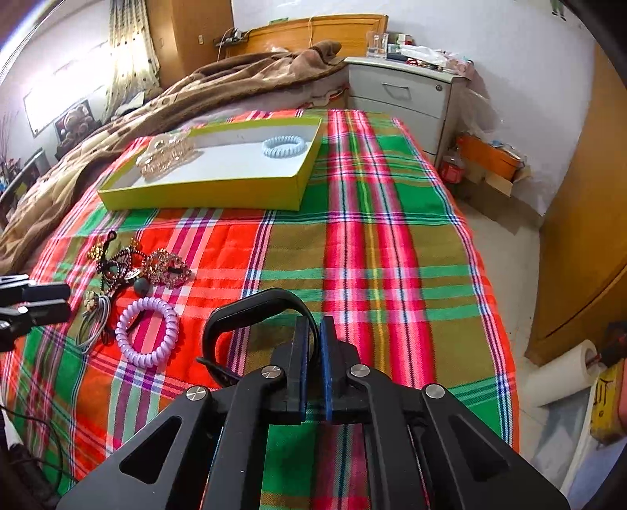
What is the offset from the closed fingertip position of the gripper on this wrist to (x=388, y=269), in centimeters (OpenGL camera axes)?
(5.1, 3.3, -3.0)

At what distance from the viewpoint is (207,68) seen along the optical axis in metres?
1.02

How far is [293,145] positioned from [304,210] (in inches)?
5.13

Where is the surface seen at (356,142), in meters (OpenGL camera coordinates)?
(0.057, 0.153, -0.276)

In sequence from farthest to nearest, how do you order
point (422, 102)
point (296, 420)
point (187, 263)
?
1. point (422, 102)
2. point (187, 263)
3. point (296, 420)

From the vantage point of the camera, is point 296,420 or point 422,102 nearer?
point 296,420

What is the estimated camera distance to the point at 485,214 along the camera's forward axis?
0.91 meters

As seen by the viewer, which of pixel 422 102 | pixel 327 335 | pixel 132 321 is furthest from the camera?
pixel 422 102

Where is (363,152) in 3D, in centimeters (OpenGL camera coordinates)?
(6.1, 13.2, -26.0)

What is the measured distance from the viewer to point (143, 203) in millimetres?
219

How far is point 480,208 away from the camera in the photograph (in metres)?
0.92

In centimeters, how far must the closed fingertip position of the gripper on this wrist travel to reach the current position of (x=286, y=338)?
1.8

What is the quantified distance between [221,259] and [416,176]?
20.5 cm

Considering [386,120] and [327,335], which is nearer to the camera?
[327,335]

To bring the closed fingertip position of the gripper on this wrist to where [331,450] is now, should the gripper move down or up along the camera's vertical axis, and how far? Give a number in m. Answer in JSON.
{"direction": "down", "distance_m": 0.056}

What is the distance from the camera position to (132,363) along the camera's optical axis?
120 millimetres

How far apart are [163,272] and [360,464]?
18.4 centimetres

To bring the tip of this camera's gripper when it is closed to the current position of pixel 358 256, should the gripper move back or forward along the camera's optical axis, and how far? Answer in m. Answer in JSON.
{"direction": "forward", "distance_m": 0.038}

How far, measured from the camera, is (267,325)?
0.461 feet

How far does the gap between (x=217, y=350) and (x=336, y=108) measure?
3.173 ft

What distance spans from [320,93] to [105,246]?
873mm

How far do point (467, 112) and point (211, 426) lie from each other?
1164mm

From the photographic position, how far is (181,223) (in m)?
0.20

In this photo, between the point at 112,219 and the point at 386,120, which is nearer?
the point at 112,219

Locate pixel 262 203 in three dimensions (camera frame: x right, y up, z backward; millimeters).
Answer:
(-42, 51, -198)

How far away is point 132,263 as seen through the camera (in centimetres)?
17.4

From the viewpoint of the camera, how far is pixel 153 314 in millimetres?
144
